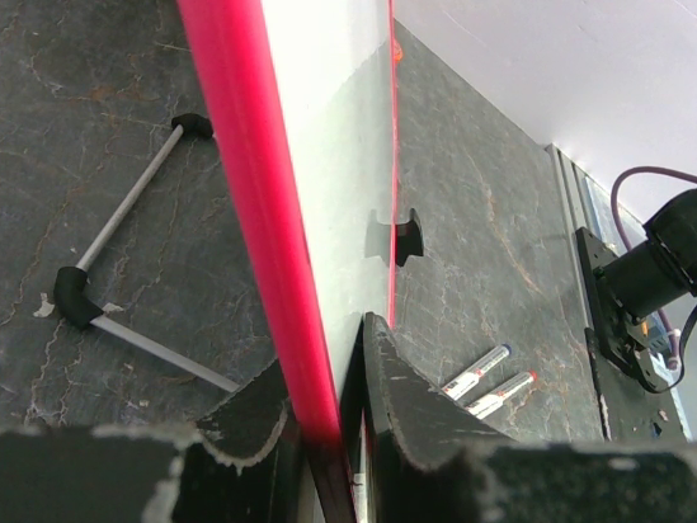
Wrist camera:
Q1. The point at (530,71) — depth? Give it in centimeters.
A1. 73.6 cm.

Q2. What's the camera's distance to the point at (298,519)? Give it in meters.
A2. 0.090 m.

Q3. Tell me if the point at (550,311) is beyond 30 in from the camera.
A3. No.

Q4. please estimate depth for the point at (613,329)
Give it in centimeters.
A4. 50.2 cm.

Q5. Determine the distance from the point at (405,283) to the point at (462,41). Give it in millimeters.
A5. 489 mm.

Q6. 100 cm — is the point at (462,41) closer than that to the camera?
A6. Yes.

